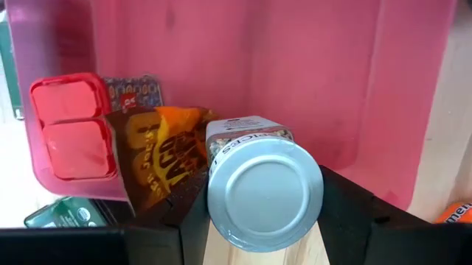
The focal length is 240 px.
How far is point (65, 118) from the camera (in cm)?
13.7
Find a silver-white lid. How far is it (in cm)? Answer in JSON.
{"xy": [266, 184], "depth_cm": 8.8}
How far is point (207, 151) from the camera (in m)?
0.12
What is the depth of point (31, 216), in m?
0.23
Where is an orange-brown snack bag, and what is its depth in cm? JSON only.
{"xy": [458, 213], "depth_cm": 19.5}
